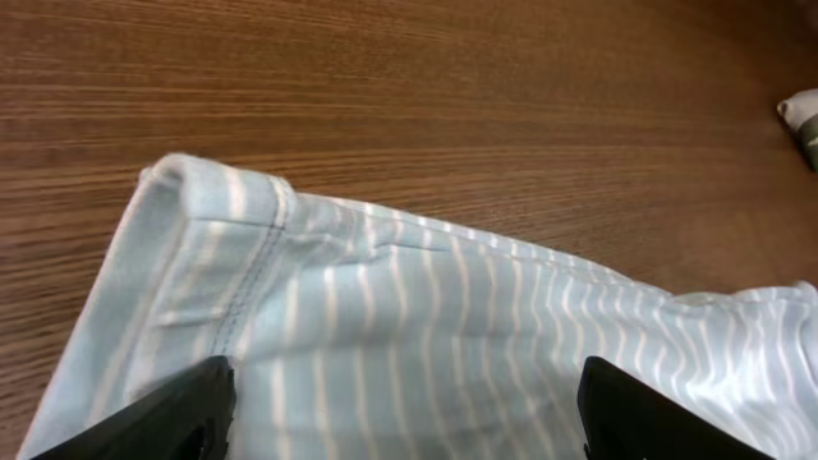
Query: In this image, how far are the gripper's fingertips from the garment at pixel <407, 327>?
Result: 1.2 in
